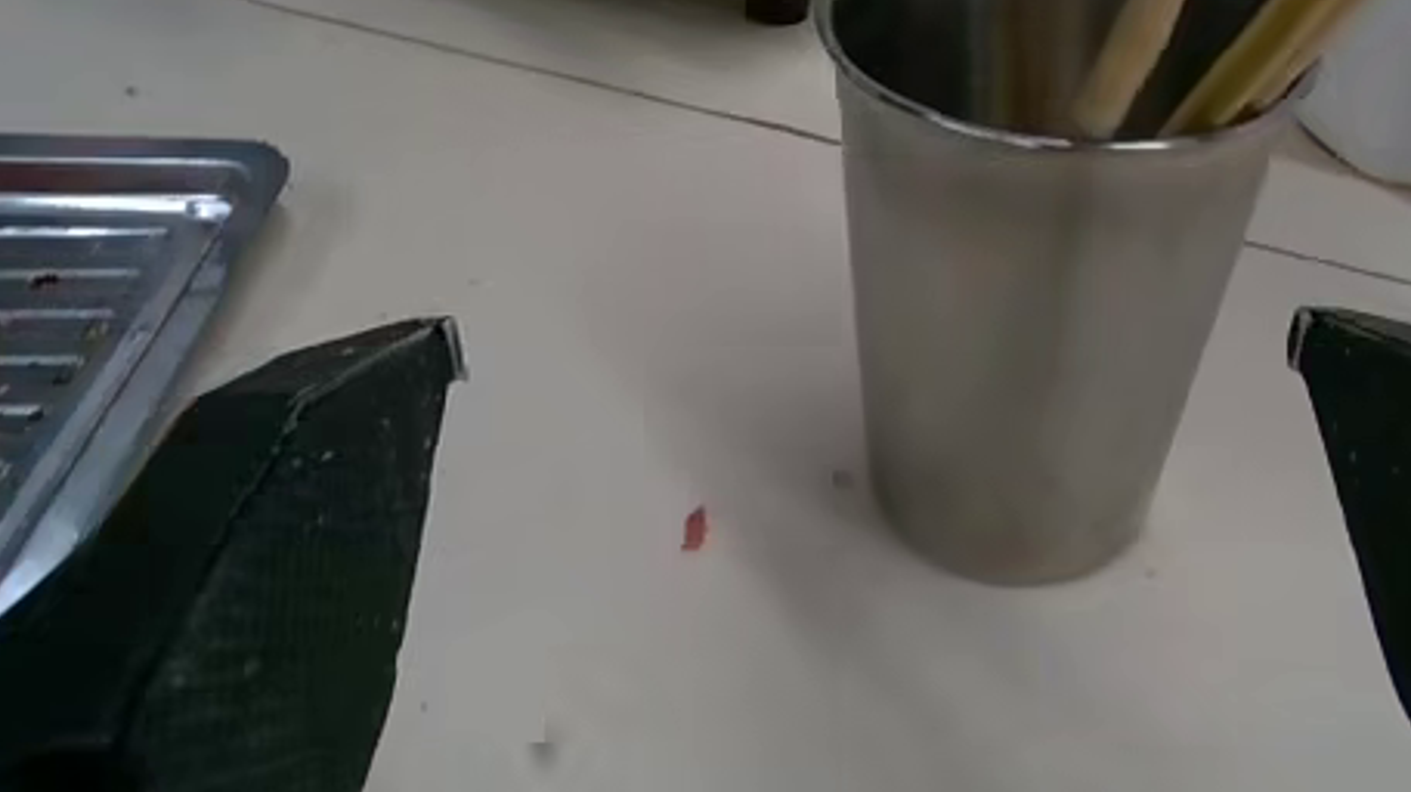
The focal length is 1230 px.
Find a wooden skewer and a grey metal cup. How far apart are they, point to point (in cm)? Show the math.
Wooden skewer: pixel (1155, 4), depth ≈ 17.5 cm
Grey metal cup: pixel (1044, 273), depth ≈ 15.6 cm
Gap across the image ≈ 4.4 cm
Depth gap = 17.5 - 15.6 = 1.9 cm
Total distance = √(gap across the image² + depth gap²) = √(4.4² + 1.9²) = 4.8 cm
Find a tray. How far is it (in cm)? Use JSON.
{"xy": [54, 295], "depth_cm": 24.7}
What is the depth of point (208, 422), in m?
0.072
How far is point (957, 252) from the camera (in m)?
0.158
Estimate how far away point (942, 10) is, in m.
0.187
